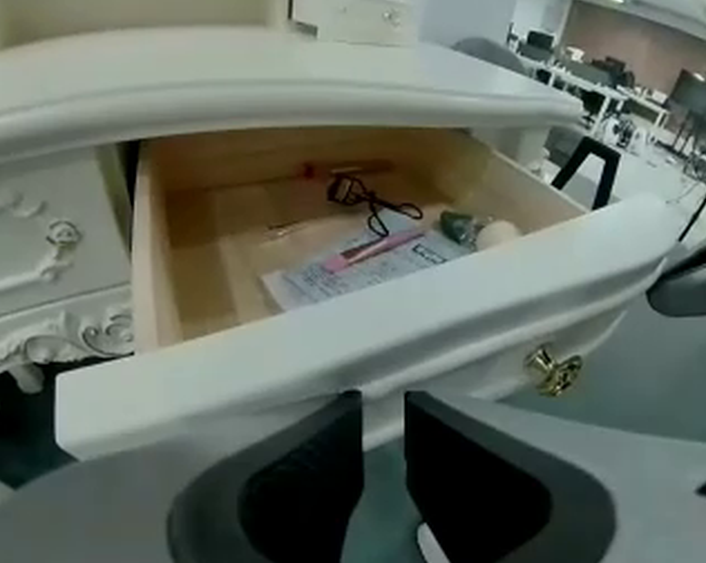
[INFO] real distance the printed packet near (365,271) to the spot at pixel (68,164): 221 mm
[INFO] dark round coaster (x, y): dark round coaster not found
[INFO] camera range to the spot at pixel (103,287): 240 mm
